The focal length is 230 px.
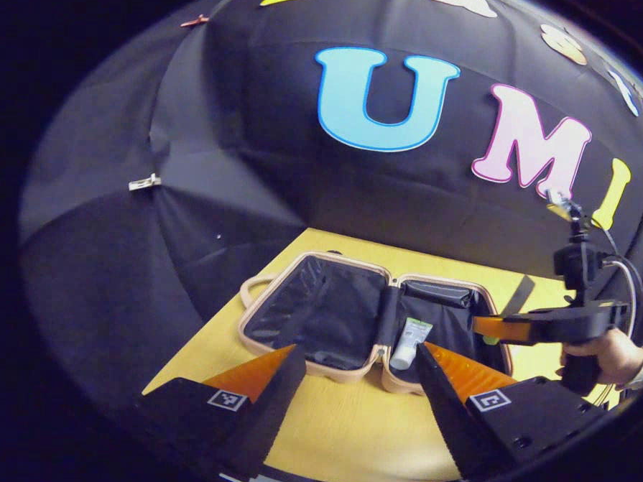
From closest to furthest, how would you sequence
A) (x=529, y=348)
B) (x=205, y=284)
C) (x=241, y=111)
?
(x=529, y=348) → (x=241, y=111) → (x=205, y=284)

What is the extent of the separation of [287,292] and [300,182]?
1.136 ft

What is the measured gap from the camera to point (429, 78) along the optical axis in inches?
13.26

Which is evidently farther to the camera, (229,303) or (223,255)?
(223,255)

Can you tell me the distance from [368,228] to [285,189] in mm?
276

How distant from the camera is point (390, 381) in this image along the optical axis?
269 mm

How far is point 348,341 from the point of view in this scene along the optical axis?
0.345m

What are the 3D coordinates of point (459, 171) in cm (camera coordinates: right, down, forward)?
(32.1, -19.3, 45.2)

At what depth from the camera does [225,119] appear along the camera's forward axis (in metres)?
0.516

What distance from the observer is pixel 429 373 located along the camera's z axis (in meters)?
0.102

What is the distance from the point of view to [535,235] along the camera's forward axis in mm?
455

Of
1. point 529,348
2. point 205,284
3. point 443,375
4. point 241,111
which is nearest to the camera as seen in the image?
point 443,375

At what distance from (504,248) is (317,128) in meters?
0.652

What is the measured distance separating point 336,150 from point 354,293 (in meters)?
0.378

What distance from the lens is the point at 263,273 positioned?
0.588 meters

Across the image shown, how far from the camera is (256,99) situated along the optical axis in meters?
0.477

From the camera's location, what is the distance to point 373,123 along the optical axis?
43.3 centimetres

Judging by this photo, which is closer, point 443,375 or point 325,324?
point 443,375

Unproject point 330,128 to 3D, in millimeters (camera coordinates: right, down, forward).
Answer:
(11, -292, 469)

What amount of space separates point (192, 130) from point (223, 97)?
0.130m

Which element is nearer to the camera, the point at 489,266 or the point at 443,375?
the point at 443,375

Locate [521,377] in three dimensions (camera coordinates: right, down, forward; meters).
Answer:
(0.406, 0.343, 0.261)

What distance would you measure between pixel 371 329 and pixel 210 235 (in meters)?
0.548
